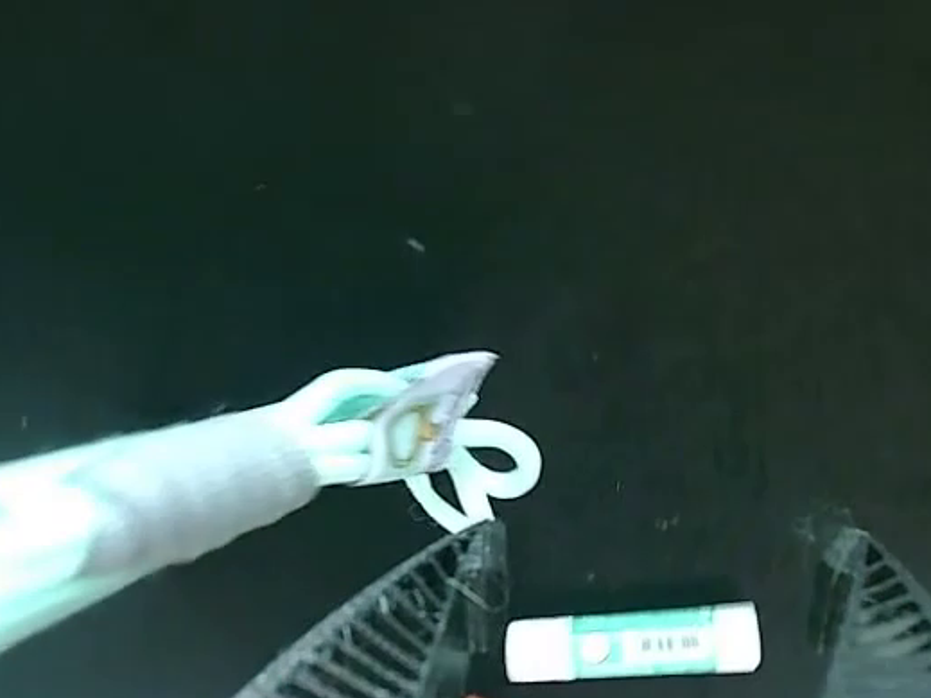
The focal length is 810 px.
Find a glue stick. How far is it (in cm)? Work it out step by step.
Pixel: (628, 643)
Edges: (504, 649), (760, 637)
Apparent size = sqrt((760 - 504)^2 + (649 - 637)^2) = 256 px
Physical size ≈ 8.6 cm
Distance = focal length * physical size / apparent size = 810 * 8.6 / 256 = 27.2 cm
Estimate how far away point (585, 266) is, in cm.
28.7
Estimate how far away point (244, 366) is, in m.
0.298
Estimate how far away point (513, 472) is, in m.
0.286
